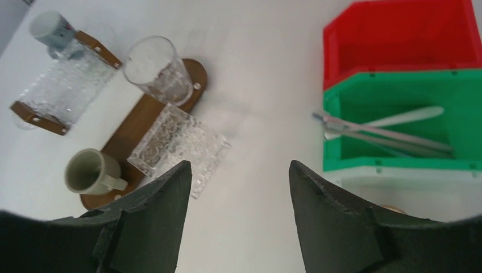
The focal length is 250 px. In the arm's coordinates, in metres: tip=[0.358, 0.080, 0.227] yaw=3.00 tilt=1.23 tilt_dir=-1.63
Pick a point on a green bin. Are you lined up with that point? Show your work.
Green bin: at (375, 96)
Where the gripper would land if it went straight down: (277, 196)
Gap right in the image: about 0.147 m
Gap up in the image: about 0.130 m
Image right, in the arm's axes = (cos(yaw), sin(yaw)) = (cos(3.00), sin(3.00)) = (-0.990, 0.141)
Image up, in the arm's axes = (-sin(yaw), cos(yaw)) = (-0.141, -0.990)
Move = gap right * image right + gap up * image up = 0.147 * (-0.990, 0.141) + 0.130 * (-0.141, -0.990) = (-0.164, -0.108) m
Target = tip + move = (0.358, 0.080) + (-0.164, -0.108) = (0.194, -0.028) m
Distance to move = sqrt((-0.164)^2 + (-0.108)^2) = 0.196 m
Lined up (within 0.02 m)? 0.196 >= 0.02, so no
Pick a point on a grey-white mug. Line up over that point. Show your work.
Grey-white mug: at (92, 170)
Where the gripper would land if it went straight down: (277, 196)
Gap right in the image: about -0.288 m
Gap up in the image: about 0.042 m
Image right, in the arm's axes = (cos(yaw), sin(yaw)) = (cos(3.00), sin(3.00)) = (-0.990, 0.141)
Image up, in the arm's axes = (-sin(yaw), cos(yaw)) = (-0.141, -0.990)
Move = gap right * image right + gap up * image up = -0.288 * (-0.990, 0.141) + 0.042 * (-0.141, -0.990) = (0.279, -0.082) m
Target = tip + move = (0.358, 0.080) + (0.279, -0.082) = (0.637, -0.002) m
Distance to move = sqrt(0.279^2 + (-0.082)^2) = 0.291 m
Lined up to begin with (within 0.02 m)? 0.291 >= 0.02, so no
